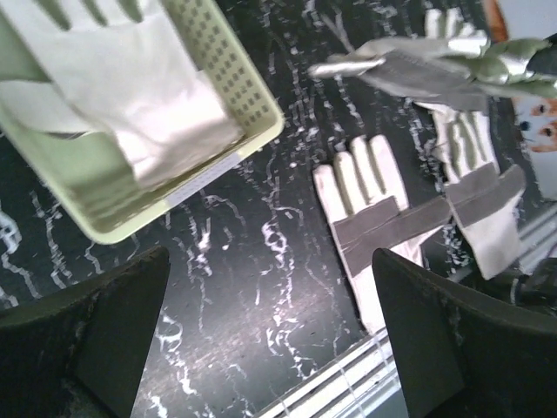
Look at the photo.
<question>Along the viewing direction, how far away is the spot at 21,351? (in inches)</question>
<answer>Its depth is about 2.5 inches.</answer>
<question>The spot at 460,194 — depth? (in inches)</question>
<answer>About 21.8 inches from the camera.</answer>
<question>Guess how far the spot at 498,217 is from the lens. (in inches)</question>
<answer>The depth is 22.1 inches.</answer>
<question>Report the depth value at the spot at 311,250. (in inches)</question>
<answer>Looks like 17.5 inches.</answer>
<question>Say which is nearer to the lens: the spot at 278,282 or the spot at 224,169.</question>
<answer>The spot at 224,169 is nearer the lens.</answer>
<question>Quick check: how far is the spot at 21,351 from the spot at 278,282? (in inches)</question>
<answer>My estimate is 14.5 inches.</answer>
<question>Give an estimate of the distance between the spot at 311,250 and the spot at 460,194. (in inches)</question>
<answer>~11.5 inches</answer>
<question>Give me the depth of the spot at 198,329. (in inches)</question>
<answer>Roughly 14.9 inches from the viewpoint.</answer>
